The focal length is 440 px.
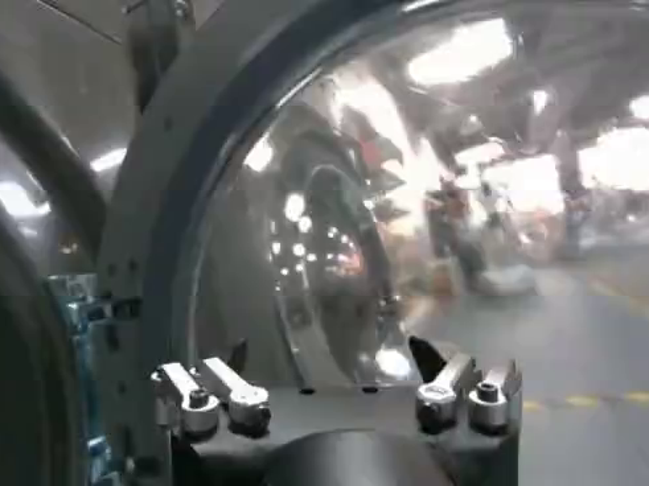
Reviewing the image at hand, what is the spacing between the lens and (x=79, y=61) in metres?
0.374

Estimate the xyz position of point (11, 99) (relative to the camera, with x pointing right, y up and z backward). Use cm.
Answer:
(-22.6, 10.4, -30.4)

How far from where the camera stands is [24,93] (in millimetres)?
314

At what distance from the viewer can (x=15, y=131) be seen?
306 millimetres

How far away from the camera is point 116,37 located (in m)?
0.427

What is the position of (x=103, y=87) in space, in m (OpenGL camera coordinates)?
(-0.204, 0.143, -0.393)

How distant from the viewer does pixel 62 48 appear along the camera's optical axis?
359 millimetres

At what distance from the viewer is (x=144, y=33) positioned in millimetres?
467

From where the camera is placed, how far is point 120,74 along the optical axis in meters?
0.419

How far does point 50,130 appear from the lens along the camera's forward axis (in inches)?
12.93

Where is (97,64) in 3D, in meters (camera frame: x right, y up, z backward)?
(-0.210, 0.165, -0.392)

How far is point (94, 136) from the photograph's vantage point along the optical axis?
36.7 cm
